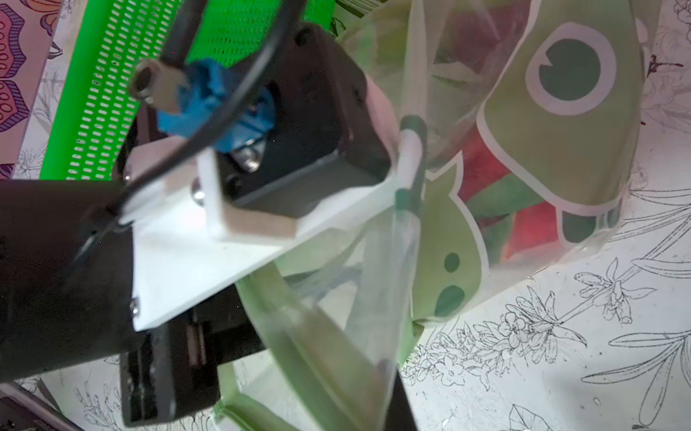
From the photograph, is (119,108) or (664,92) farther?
(119,108)

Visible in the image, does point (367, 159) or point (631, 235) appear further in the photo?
point (631, 235)

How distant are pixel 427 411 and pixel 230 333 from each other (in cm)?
21.8

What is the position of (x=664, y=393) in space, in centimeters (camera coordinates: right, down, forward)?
(20.3, 10.5, 24.6)

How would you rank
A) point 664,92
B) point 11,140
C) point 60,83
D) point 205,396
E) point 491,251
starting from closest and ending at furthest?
point 205,396, point 491,251, point 664,92, point 60,83, point 11,140

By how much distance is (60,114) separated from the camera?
395 millimetres

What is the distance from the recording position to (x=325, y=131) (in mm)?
86

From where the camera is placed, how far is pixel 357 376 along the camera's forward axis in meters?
0.090

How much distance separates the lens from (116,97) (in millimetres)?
428

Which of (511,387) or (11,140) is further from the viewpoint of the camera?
(11,140)

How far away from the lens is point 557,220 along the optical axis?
0.186m

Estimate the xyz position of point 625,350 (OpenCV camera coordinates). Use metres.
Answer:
(0.187, 0.083, 0.256)

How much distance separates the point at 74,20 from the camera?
0.587m

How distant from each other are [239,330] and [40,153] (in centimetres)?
61.4

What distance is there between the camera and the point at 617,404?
258 mm

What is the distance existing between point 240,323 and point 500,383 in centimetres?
22.1

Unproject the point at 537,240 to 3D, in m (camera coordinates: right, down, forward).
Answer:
(0.096, 0.011, 0.189)

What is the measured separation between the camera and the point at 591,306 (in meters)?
0.266

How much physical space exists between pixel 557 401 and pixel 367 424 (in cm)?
25.6

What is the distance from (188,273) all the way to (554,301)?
253mm

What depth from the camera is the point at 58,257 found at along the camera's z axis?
0.408ft

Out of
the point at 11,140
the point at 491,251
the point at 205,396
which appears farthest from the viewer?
the point at 11,140

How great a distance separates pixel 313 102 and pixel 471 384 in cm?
27.4
